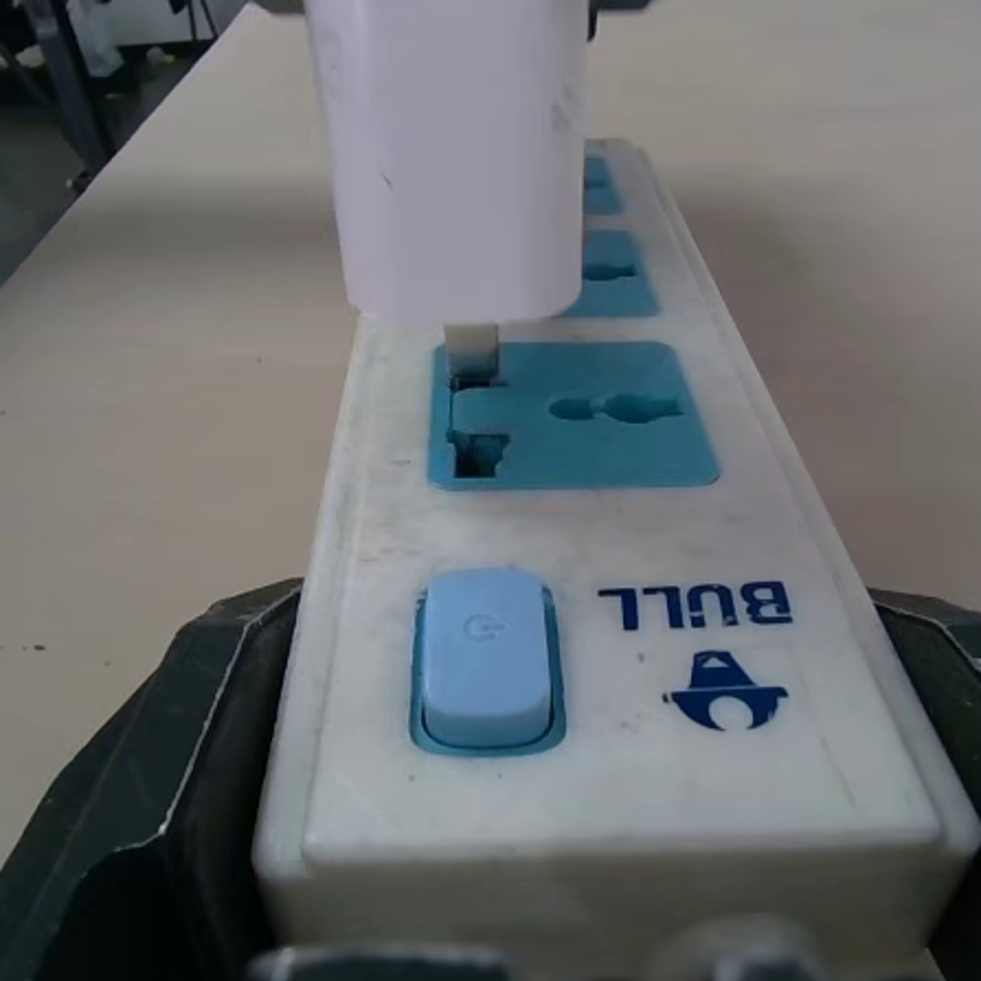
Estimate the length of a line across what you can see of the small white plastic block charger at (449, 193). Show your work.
Physical size ≈ 2.2 cm
Opposite edges: (334, 193), (582, 193)
Size in the image = 582 - 334 = 248 px
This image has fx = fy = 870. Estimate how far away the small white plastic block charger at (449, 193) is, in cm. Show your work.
Distance = focal length * physical size / size in the image = 870 * 2.2 / 248 = 7.7 cm
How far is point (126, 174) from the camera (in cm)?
28.9
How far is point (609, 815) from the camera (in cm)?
6.3
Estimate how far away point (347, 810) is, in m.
0.063
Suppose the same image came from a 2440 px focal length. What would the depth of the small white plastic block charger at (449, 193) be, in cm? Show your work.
Distance = focal length * physical size / size in the image = 2440 * 2.2 / 248 = 21.6 cm
